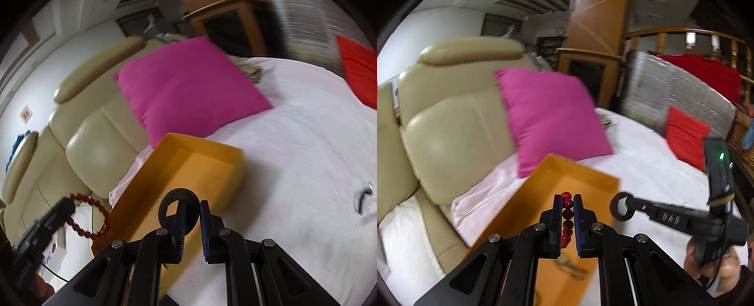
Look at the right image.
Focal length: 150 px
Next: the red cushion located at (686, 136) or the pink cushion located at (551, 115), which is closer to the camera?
The pink cushion
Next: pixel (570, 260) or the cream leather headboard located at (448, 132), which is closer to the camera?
Pixel (570, 260)
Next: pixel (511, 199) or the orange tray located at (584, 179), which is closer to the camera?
Pixel (511, 199)
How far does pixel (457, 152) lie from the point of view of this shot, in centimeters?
30.4 cm
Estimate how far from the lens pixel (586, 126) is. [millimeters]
472 mm
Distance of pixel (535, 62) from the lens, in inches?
27.1 in
